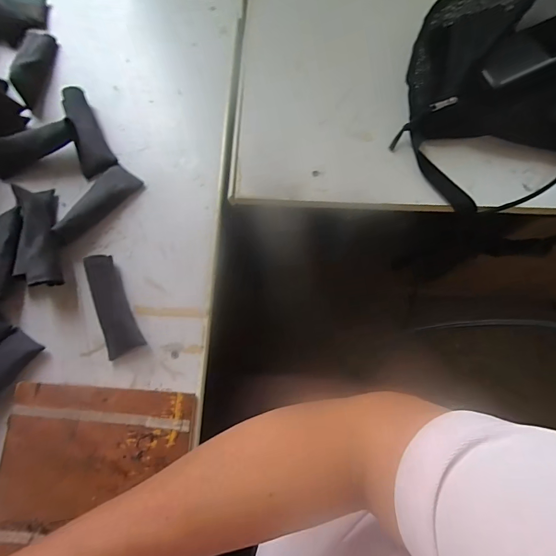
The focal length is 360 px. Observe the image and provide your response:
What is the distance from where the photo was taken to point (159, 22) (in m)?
0.484

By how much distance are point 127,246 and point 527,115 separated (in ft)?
1.571

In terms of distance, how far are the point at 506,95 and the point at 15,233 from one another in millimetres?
561

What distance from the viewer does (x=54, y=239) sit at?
0.374m

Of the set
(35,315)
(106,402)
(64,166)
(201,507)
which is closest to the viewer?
(201,507)

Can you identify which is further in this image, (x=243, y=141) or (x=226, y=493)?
(x=243, y=141)

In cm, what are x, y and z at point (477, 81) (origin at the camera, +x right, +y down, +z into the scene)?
(22.0, -21.7, 39.2)

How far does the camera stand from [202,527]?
0.180 metres

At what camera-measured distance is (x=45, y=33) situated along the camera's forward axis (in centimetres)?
47.5

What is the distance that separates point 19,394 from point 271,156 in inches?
14.64

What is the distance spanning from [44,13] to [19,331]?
433 mm

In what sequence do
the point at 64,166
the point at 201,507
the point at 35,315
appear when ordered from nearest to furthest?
the point at 201,507 → the point at 35,315 → the point at 64,166

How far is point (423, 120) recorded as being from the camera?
41.1cm

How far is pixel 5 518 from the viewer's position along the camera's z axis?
0.340 meters

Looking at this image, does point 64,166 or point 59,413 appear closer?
point 59,413

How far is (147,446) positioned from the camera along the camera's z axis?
1.126 ft

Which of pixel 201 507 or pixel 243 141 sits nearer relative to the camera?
pixel 201 507

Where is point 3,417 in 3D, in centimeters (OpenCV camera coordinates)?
(-27.7, 14.1, 35.8)

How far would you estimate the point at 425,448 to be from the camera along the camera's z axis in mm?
161

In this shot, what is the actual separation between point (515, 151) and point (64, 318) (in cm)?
54.5

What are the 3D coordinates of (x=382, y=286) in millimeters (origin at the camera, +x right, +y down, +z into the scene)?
(254, 22, 863)

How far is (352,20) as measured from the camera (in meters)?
0.501

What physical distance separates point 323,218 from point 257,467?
67.7 cm
